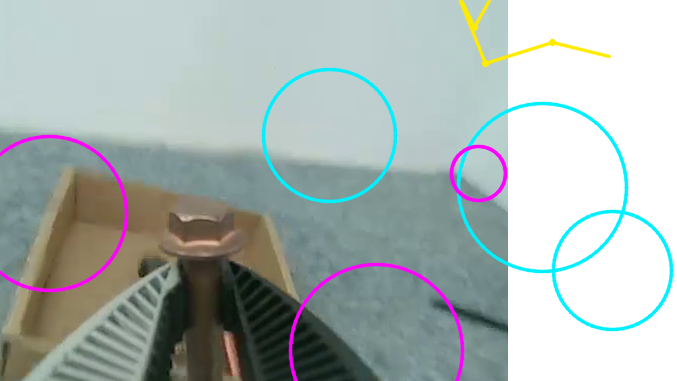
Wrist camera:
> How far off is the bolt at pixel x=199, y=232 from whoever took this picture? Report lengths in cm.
approximately 11.1 centimeters
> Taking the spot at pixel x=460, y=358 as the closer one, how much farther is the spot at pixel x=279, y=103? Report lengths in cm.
approximately 20.5 centimeters
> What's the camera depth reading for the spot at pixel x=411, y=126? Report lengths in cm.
approximately 65.9 centimeters
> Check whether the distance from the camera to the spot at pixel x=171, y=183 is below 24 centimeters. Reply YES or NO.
NO
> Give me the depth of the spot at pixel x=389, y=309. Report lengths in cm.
approximately 38.3 centimeters
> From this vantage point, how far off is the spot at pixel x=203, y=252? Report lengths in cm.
approximately 11.0 centimeters
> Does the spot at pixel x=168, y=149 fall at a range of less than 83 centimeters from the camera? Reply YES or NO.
YES
